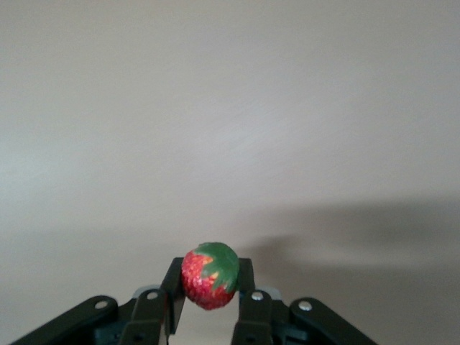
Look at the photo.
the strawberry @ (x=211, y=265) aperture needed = 2.8 centimeters
